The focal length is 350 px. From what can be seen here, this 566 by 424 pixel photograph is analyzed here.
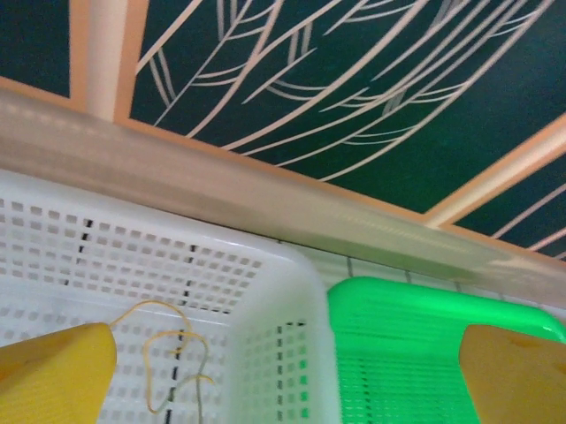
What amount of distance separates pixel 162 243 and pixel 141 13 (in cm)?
15.2

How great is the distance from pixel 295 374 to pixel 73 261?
0.621 ft

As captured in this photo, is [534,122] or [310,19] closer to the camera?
[310,19]

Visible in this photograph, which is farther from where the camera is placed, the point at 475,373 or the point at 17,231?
the point at 17,231

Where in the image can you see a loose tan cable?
(178, 334)

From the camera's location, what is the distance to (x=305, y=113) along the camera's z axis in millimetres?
270

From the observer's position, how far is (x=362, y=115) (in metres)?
0.27

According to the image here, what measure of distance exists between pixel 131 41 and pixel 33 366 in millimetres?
215

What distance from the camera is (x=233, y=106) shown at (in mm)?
265

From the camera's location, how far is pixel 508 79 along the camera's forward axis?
24.8 cm

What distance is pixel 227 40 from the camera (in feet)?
0.73

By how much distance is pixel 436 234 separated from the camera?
0.41m

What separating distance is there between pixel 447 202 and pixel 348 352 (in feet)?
0.62

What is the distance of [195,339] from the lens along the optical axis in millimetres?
306

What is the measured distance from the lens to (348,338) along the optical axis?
369 mm

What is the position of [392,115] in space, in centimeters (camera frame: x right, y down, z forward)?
(8.7, -7.7, 27.3)

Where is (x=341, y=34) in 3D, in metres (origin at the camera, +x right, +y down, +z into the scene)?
(0.038, -0.114, 0.221)

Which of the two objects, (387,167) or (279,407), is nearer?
(279,407)
